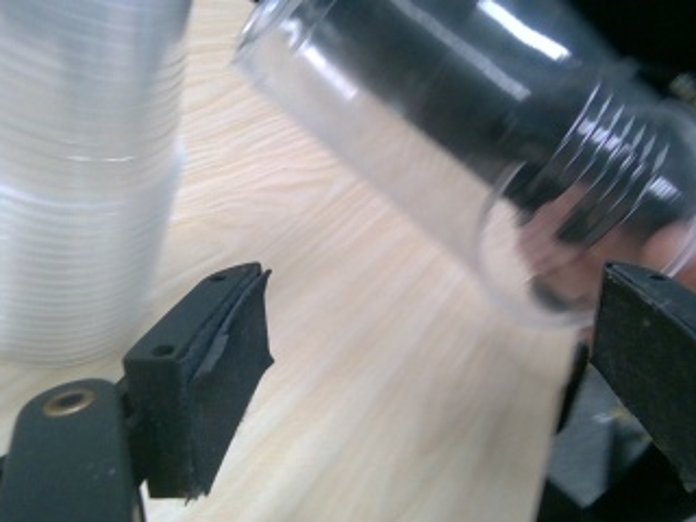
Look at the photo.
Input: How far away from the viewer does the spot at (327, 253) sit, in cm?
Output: 32.5
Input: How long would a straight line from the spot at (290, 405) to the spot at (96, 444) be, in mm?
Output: 184
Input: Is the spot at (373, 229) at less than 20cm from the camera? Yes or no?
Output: no
